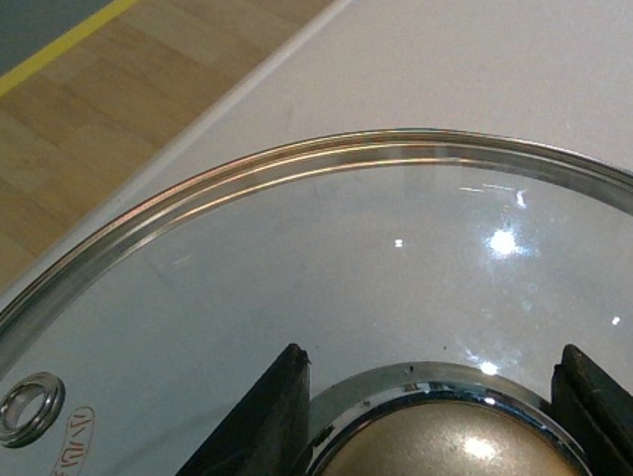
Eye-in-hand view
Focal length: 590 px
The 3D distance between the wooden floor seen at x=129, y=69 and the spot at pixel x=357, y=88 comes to 126.8 centimeters.
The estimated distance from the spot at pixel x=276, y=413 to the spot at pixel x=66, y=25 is 165.9 centimeters.
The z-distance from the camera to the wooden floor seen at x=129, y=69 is 143.7 centimeters.
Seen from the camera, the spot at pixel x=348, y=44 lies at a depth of 32.0 centimeters.
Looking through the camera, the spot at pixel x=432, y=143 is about 18.7 centimeters away.
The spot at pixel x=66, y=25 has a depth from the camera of 151.9 centimeters.
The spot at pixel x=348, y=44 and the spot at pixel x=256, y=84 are 5.6 centimeters apart.
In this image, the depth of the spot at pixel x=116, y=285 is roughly 18.3 centimeters.
